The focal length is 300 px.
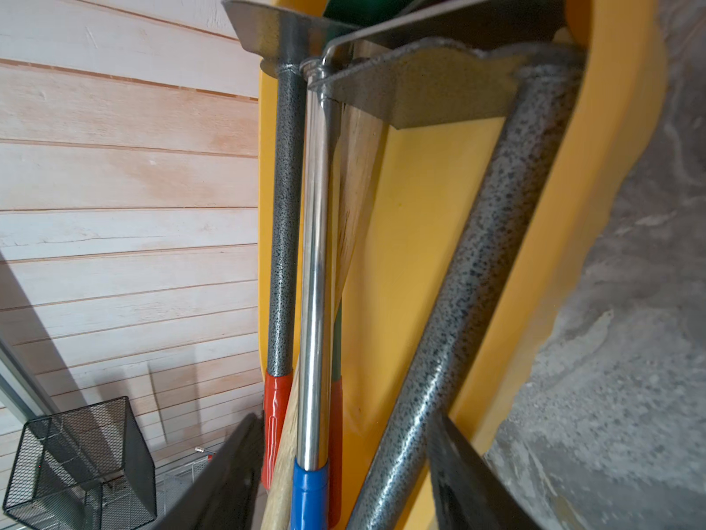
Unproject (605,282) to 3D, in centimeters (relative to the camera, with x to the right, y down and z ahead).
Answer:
(9.7, 0.6, 11.6)

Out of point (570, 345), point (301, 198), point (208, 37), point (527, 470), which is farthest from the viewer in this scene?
point (208, 37)

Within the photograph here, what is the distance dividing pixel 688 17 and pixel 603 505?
16.7cm

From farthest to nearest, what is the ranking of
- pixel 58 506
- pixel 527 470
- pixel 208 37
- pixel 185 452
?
pixel 185 452 → pixel 58 506 → pixel 208 37 → pixel 527 470

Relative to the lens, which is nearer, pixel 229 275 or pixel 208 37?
pixel 208 37

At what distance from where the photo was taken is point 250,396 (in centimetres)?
77.6

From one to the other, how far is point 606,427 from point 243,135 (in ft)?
1.31

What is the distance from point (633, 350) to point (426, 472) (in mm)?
89

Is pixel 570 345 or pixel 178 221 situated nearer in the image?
pixel 570 345

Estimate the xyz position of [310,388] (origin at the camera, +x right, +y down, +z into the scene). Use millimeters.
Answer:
(-28, 75, 193)

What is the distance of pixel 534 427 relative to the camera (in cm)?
14.9

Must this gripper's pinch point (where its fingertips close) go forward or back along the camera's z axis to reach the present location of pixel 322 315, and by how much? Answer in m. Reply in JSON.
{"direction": "forward", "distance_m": 0.092}

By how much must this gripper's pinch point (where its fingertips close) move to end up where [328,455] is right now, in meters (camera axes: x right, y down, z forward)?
(-0.016, 0.076, 0.114)

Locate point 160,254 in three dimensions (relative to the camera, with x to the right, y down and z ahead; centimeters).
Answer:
(-27.7, -1.4, 41.9)

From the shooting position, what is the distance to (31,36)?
243 mm

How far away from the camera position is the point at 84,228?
1.162ft

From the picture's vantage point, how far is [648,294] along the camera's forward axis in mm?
106

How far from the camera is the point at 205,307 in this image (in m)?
0.52

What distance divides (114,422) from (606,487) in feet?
2.16

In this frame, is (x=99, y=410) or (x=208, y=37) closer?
(x=208, y=37)

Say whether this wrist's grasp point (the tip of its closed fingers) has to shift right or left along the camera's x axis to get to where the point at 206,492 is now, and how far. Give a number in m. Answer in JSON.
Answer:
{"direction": "left", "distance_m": 0.030}

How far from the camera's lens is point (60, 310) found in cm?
40.8

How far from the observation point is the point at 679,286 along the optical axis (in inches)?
3.92

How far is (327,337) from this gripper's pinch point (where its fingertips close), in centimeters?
9.6

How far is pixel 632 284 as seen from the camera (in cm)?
10.9

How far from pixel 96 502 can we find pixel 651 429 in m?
0.90

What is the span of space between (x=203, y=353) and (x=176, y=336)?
7.8cm
